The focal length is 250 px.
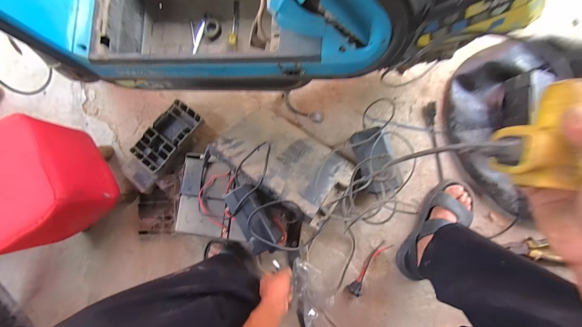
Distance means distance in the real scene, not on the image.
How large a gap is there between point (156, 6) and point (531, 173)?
0.862m

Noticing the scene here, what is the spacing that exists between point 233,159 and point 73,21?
0.427m

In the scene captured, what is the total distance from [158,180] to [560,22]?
126.1 cm

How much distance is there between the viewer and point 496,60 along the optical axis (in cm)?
68.3

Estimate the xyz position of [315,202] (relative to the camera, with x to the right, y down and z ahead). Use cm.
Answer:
(5.8, 9.5, 61.4)

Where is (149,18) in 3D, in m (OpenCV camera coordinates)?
(-0.384, -0.392, 0.687)

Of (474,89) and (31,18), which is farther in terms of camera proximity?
(474,89)

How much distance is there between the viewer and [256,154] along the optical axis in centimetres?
64.9

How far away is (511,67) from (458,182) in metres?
0.332

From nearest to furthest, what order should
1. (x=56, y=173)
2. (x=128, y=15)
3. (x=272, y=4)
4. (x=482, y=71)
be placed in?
(x=272, y=4) → (x=56, y=173) → (x=128, y=15) → (x=482, y=71)

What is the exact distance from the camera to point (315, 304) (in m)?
0.697

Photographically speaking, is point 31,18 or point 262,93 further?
point 262,93

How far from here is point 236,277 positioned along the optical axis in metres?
0.629

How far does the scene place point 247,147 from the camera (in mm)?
674

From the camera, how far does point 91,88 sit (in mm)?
862

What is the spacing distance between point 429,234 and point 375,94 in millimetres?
411

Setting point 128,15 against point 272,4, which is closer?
point 272,4

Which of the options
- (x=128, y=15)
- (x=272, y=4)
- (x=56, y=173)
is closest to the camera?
(x=272, y=4)

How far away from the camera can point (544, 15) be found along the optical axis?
29.21 inches

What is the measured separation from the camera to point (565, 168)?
202mm

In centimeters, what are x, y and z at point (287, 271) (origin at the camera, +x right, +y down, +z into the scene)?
(-0.9, 26.9, 63.6)

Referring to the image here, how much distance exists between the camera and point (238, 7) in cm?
67.4

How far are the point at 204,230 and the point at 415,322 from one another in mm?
611
